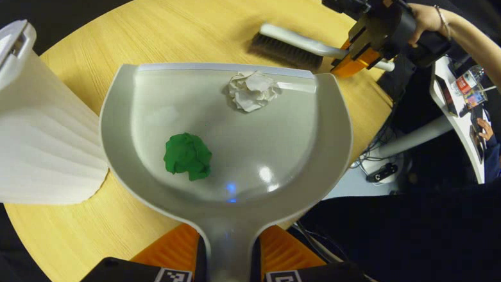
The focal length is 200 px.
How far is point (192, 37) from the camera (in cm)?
33.7
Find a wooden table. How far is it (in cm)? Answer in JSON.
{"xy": [174, 28], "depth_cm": 34.4}
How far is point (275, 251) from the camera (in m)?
0.088
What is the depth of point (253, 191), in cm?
14.8
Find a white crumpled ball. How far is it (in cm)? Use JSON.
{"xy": [252, 90], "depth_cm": 16.3}
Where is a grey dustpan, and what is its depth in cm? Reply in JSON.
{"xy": [303, 157], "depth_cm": 15.6}
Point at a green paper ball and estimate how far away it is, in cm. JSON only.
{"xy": [188, 155], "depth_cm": 15.1}
